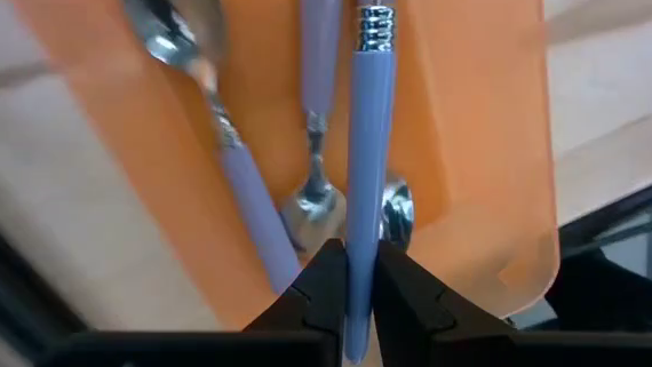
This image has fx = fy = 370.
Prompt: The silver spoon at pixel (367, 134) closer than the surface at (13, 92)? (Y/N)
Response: Y

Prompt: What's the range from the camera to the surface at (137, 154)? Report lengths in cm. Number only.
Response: 16.3

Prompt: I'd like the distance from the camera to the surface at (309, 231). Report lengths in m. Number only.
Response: 0.177

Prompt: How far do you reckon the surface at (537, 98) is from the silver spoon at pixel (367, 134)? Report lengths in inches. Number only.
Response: 6.4

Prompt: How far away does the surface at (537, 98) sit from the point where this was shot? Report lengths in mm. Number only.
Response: 197

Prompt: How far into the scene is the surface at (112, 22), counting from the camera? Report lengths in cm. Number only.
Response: 14.3

